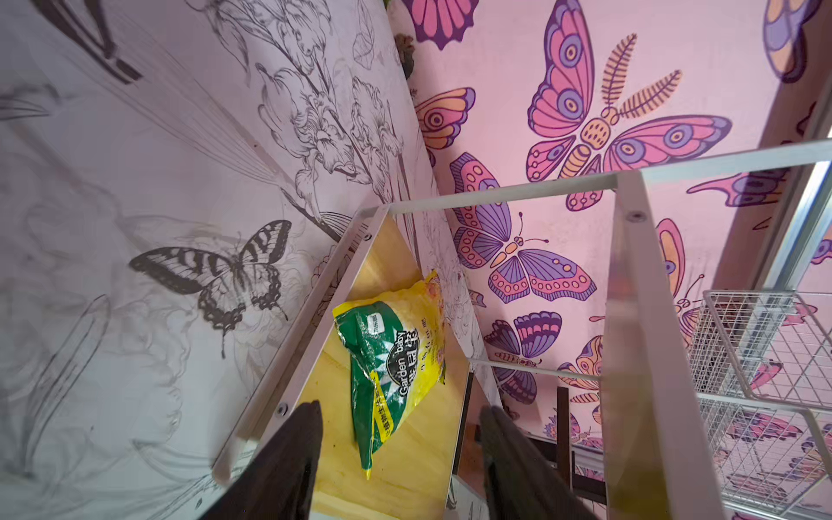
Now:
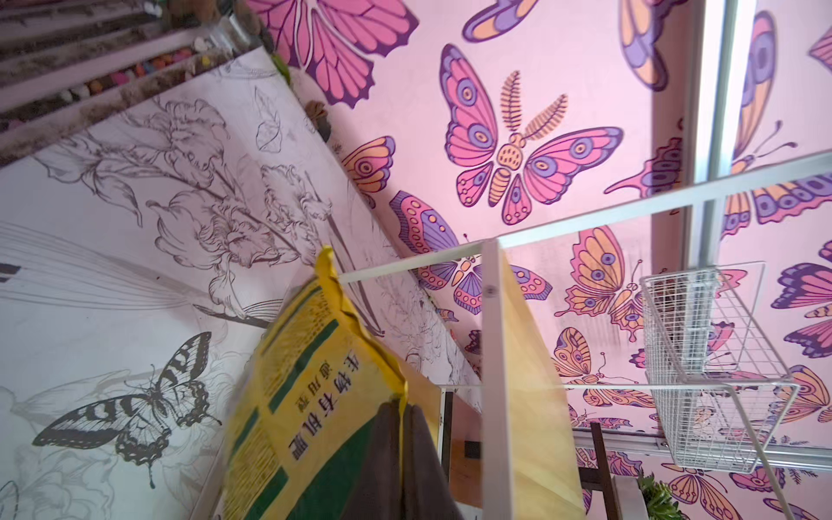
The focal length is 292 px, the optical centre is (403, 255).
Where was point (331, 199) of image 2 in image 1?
[403, 139]
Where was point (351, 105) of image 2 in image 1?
[440, 46]
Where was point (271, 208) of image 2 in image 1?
[355, 122]
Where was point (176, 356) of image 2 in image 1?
[259, 233]
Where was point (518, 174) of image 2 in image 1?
[598, 155]
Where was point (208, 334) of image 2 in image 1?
[289, 224]
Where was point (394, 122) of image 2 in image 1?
[481, 73]
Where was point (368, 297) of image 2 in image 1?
[419, 250]
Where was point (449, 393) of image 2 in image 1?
[471, 373]
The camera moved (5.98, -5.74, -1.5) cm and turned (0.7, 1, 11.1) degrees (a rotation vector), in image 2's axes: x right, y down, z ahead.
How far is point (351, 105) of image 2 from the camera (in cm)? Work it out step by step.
Same point in image 1: (440, 46)
Lens distortion: small, but non-square pixels can throw off triangulation
Depth ≈ 36.8 cm
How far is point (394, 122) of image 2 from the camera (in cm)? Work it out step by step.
Same point in image 1: (481, 73)
Lens distortion: small, but non-square pixels can throw off triangulation
Depth ≈ 37.0 cm
